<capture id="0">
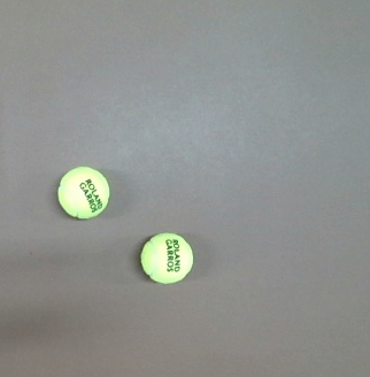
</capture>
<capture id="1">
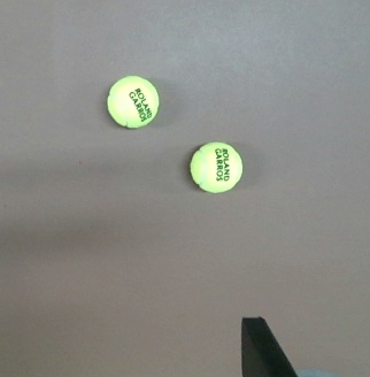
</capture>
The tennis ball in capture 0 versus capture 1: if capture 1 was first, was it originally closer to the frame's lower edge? no
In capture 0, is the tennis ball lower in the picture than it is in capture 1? yes
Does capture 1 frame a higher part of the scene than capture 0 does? no
